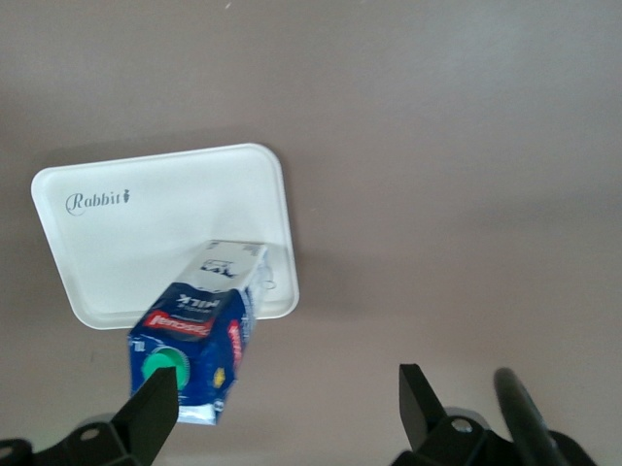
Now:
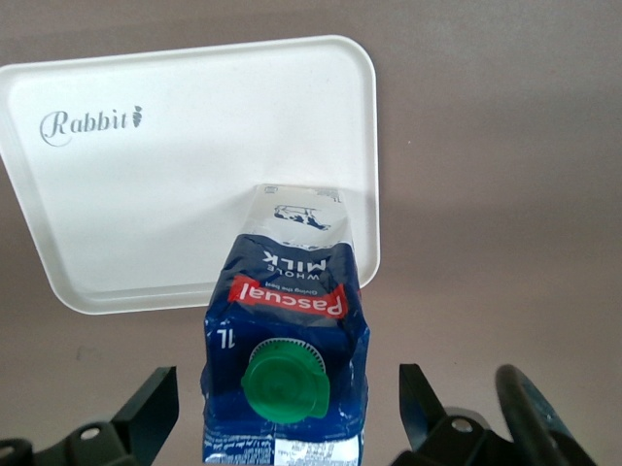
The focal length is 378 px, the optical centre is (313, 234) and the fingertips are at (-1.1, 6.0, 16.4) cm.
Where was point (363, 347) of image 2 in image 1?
[212, 353]
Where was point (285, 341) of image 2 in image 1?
[168, 349]
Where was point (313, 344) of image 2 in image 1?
[183, 351]
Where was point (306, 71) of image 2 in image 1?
[234, 166]
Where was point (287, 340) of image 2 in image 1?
[169, 348]
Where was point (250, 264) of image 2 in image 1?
[168, 303]
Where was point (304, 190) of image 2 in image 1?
[236, 245]
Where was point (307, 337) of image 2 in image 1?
[180, 347]
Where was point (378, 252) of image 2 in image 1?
[297, 289]
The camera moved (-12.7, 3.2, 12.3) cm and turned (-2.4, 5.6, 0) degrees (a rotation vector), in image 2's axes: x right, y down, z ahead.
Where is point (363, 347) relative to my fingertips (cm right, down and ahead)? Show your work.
Same point in image 1: (212, 353)
Lens distortion: small
Without the rotation = (212, 353) rotated by (2.4, -5.6, 0) degrees = (173, 339)
Shift in x = 173 − 363 = -190 px
Pixels from centre = 173 − 313 = -140 px
Depth = (focal length × move right − pixels from centre × move ahead) / shift = (378 × (-12.7) − (-140) × 12.3) / (-190) = (-4800.6 − (-1722)) / (-190) = -3078.6 / (-190) = 16.2 cm
Right of the camera = (x − centre x) × depth / focal length = (363 − 313) × 16.2 / 378 = 2.1 cm
Down from the camera = (y − centre y) × depth / focal length = (347 − 234) × 16.2 / 378 = 4.8 cm
From the fingertips = (right, down, depth) − fingertips = (2.1, 4.8, 16.2) − (-1.1, 6.0, 16.4) = (3.2, -1.2, -0.2) cm
Is that point where the fingertips would close? maybe
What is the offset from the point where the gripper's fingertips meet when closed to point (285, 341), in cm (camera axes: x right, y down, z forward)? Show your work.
Same point in image 1: (168, 349)
Lens distortion: small
Without the rotation = (168, 349) rotated by (2.4, -5.6, 0) degrees = (126, 337)
Shift in x = 126 − 285 = -159 px
Pixels from centre = 126 − 313 = -187 px
Depth = (focal length × move right − pixels from centre × move ahead) / shift = (378 × (-12.7) − (-187) × 12.3) / (-159) = (-4800.6 − (-2300.1)) / (-159) = -2500.5 / (-159) = 15.7 cm
Right of the camera = (x − centre x) × depth / focal length = (285 − 313) × 15.7 / 378 = -1.2 cm
Down from the camera = (y − centre y) × depth / focal length = (341 − 234) × 15.7 / 378 = 4.4 cm
From the fingertips = (right, down, depth) − fingertips = (-1.2, 4.4, 15.7) − (-1.1, 6.0, 16.4) = (-0.1, -1.6, -0.7) cm
Is that point where the fingertips would close? maybe
